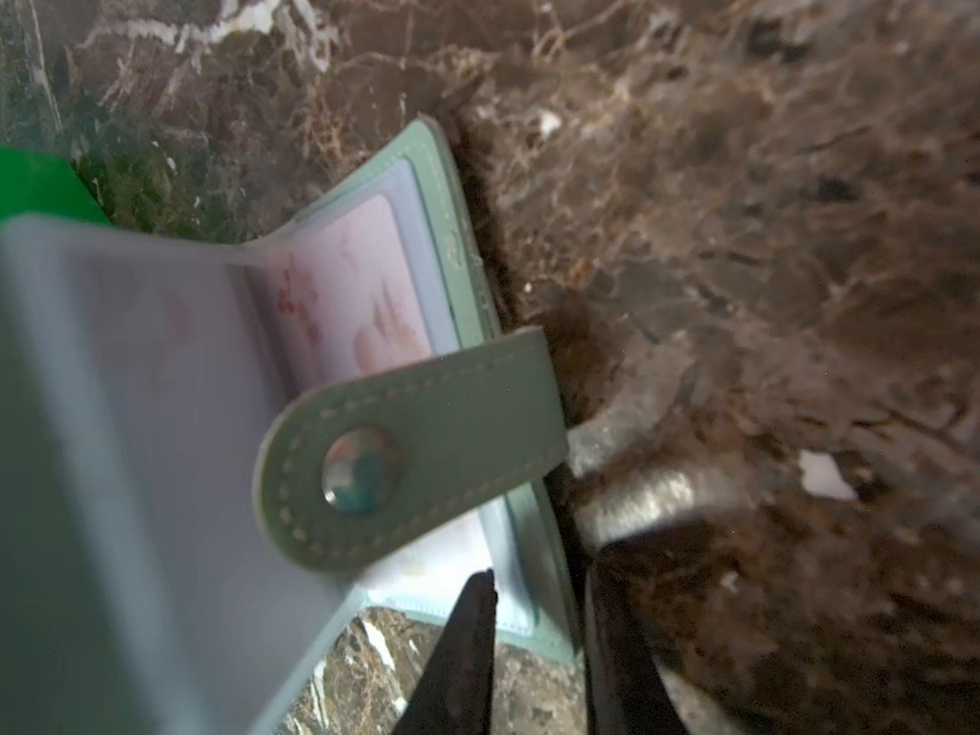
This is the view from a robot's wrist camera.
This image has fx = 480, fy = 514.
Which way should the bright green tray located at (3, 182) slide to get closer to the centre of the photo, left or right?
right

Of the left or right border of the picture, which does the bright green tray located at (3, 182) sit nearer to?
left

